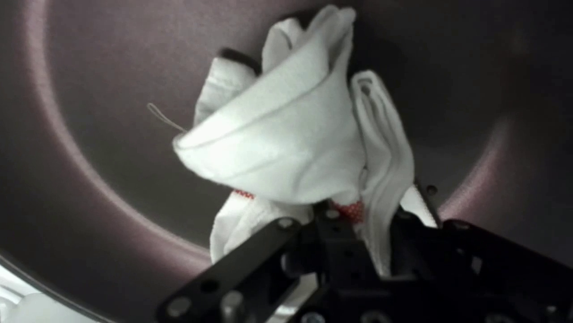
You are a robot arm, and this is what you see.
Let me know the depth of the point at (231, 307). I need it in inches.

3.4

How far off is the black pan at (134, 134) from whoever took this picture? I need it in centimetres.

18.4

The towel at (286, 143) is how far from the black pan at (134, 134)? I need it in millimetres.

100

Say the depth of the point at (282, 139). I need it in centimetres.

13.2

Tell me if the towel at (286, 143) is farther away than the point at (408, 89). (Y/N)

N

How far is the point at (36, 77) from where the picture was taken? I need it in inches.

6.6

